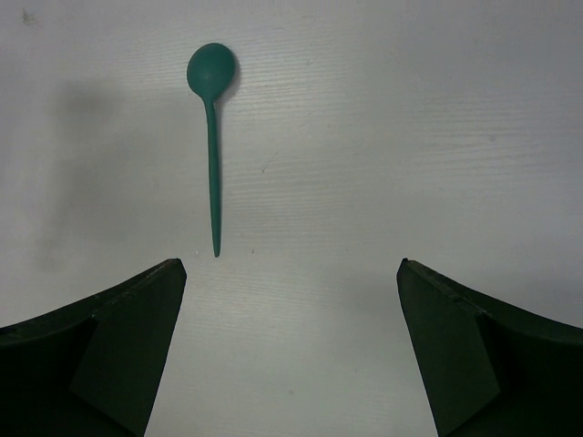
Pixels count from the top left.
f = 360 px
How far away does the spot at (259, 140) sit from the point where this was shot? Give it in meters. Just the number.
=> 0.288
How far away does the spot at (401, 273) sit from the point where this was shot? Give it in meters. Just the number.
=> 0.144
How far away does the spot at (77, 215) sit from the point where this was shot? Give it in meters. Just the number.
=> 0.350
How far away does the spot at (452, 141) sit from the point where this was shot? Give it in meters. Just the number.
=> 0.250
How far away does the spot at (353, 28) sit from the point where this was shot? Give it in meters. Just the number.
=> 0.256
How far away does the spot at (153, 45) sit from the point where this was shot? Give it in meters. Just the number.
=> 0.301
